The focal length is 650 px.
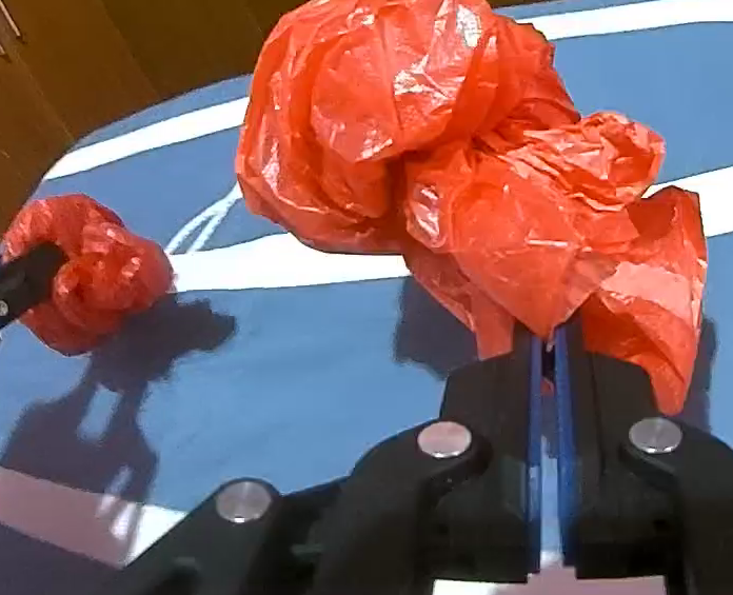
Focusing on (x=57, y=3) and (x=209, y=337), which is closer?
(x=209, y=337)

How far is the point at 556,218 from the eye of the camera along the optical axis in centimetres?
10.7

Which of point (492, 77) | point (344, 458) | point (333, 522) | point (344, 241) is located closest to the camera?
point (333, 522)

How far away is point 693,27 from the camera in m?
0.25

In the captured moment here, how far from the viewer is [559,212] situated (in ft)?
0.36

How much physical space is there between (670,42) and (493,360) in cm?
22.6

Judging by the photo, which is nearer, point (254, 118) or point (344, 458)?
point (254, 118)

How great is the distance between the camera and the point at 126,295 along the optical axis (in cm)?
23.9

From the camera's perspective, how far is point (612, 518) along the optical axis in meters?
0.07

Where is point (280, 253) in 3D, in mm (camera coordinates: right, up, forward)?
(-38, 18, 286)

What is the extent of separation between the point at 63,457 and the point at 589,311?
0.25 meters

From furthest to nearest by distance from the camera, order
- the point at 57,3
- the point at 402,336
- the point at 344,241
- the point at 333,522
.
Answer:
the point at 57,3
the point at 402,336
the point at 344,241
the point at 333,522

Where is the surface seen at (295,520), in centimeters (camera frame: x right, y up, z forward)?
(-1.0, -2.9, 8.1)

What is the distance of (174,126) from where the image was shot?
16.72 inches

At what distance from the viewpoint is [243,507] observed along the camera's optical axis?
0.253 ft

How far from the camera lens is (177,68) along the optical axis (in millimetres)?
1373

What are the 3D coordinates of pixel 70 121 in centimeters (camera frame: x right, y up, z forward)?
(-65.7, 32.8, 126.0)

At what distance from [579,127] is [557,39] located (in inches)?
8.03

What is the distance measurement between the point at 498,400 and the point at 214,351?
0.19 metres

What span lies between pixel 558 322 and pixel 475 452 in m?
0.04

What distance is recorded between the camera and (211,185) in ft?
1.15

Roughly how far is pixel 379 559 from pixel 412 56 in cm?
9.0

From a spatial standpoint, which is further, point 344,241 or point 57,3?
point 57,3
